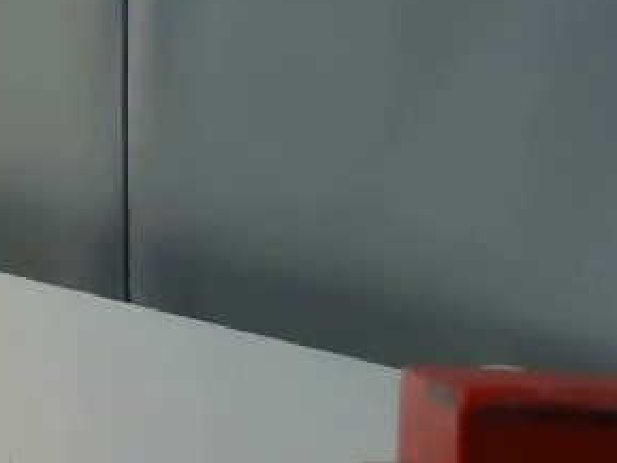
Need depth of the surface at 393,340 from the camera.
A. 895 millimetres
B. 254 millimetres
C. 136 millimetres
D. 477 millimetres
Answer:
A. 895 millimetres
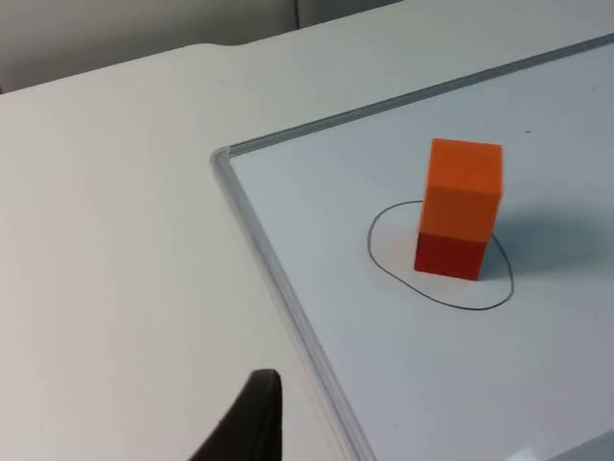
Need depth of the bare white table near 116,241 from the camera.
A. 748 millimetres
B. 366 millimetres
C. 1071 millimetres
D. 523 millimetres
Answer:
D. 523 millimetres
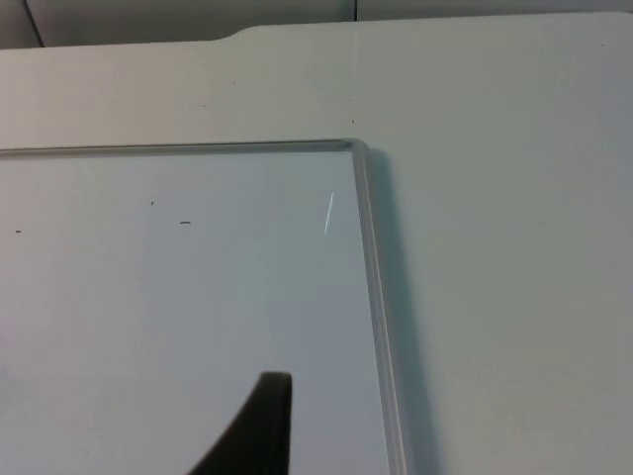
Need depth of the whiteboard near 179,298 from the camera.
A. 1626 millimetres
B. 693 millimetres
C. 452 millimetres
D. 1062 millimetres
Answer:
C. 452 millimetres
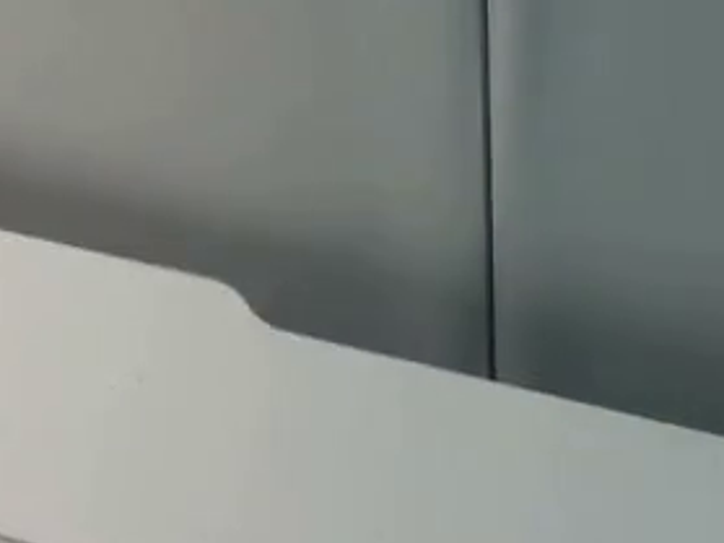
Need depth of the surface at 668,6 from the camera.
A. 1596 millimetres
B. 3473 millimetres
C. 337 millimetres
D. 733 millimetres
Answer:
D. 733 millimetres
